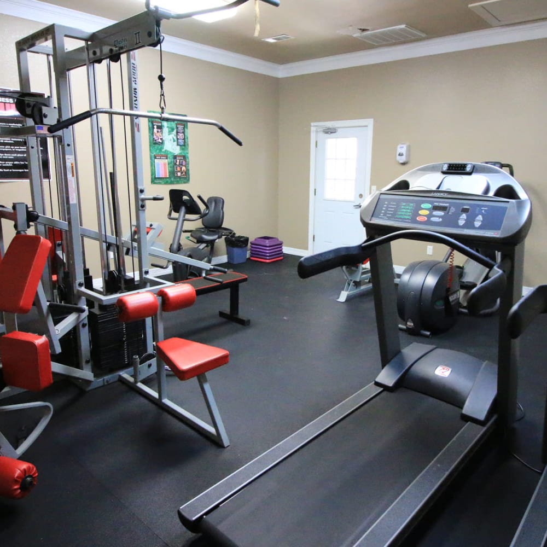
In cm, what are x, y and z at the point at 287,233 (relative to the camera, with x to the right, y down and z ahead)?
(22, -64, 703)

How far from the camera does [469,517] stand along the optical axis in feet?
5.28

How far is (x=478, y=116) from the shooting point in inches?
192

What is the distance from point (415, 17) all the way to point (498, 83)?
3.89 feet

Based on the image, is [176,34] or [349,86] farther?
[349,86]

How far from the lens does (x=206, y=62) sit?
561 cm

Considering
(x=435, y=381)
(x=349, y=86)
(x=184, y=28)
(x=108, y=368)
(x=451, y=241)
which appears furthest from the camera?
(x=349, y=86)

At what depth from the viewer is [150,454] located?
2203 mm

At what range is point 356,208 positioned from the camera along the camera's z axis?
6008mm

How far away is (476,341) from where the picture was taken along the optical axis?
11.9 feet

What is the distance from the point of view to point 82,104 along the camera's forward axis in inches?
178

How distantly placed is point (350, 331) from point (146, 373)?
180 centimetres

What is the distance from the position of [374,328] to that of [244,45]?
381 cm

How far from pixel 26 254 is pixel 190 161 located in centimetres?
383

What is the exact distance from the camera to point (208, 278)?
3.38m

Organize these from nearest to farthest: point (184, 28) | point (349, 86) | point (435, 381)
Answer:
point (435, 381)
point (184, 28)
point (349, 86)

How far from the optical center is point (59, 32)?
2.43 m

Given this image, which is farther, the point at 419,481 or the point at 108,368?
the point at 108,368

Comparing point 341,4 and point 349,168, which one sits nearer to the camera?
point 341,4

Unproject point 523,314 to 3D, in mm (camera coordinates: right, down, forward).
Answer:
(678, 112, 1204)

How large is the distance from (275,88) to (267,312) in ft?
12.9

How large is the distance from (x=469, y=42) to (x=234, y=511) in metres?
5.17

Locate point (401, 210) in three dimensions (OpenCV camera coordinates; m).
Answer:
(0.59, -0.29, 2.04)
